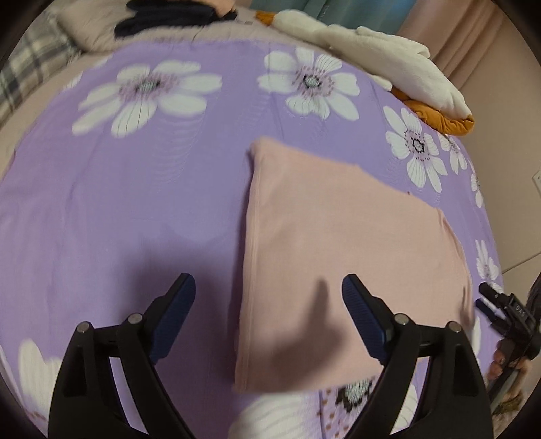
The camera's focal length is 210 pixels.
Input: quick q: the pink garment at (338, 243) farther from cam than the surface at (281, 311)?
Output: Yes
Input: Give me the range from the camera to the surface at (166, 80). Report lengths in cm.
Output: It's roughly 26.0 cm from the lens.
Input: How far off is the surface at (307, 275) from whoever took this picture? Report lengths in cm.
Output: Looks like 17.0 cm.
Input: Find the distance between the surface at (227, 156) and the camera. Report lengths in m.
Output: The surface at (227, 156) sits about 0.216 m away.
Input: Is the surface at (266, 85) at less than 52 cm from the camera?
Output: Yes
